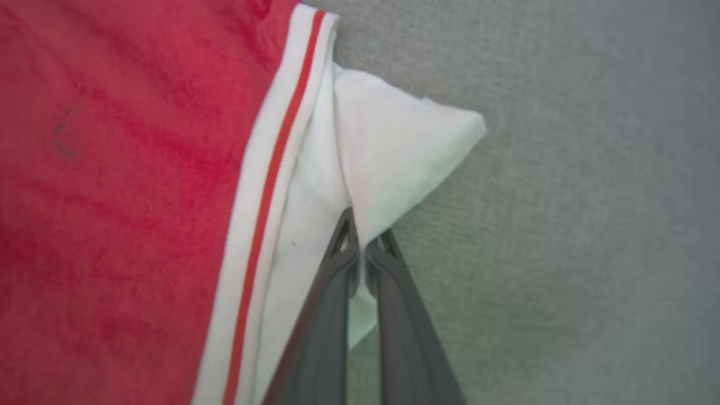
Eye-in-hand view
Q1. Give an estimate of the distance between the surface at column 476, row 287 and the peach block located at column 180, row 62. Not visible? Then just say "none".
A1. none

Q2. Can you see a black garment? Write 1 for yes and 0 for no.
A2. 0

Q3. Need depth of the garment located at column 141, row 169 from the camera. Not visible? Then just say "none".
A3. Roughly 99 millimeters.

